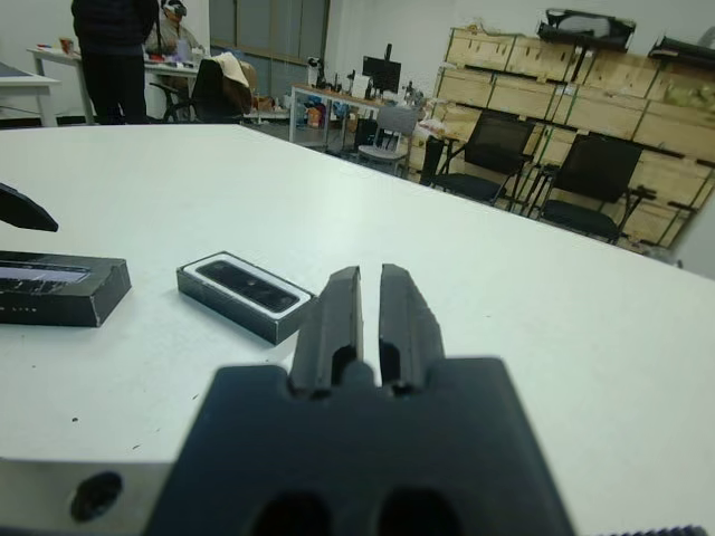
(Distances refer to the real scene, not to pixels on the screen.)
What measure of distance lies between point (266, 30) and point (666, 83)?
13.919 feet

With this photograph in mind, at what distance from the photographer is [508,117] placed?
8.297ft

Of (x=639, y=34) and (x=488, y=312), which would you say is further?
(x=639, y=34)

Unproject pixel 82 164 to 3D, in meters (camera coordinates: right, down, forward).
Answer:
(-0.410, -0.174, 0.466)

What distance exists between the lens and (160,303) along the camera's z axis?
25.6cm

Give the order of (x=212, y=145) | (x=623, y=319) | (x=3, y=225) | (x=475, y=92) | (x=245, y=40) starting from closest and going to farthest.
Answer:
(x=3, y=225) < (x=623, y=319) < (x=212, y=145) < (x=475, y=92) < (x=245, y=40)

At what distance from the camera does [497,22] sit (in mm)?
2597

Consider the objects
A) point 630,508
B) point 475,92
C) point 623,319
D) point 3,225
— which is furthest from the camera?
point 475,92

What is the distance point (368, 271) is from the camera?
364 mm

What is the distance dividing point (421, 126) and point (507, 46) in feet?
2.82

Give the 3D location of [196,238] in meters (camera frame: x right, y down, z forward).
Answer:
(-0.185, -0.052, 0.355)

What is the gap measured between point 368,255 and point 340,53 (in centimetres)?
499.1

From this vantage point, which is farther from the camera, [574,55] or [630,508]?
[574,55]

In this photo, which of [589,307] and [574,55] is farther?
[574,55]

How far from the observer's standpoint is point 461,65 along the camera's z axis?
2.85 metres

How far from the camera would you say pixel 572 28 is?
83.70 inches

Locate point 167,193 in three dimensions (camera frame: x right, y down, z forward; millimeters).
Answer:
(-267, -123, 437)

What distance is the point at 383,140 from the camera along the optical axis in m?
3.44

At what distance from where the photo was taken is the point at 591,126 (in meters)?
2.35

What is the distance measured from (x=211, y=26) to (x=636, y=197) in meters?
4.58

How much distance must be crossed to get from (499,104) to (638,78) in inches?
36.54

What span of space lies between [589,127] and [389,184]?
2437 mm

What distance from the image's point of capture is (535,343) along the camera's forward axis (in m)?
0.31
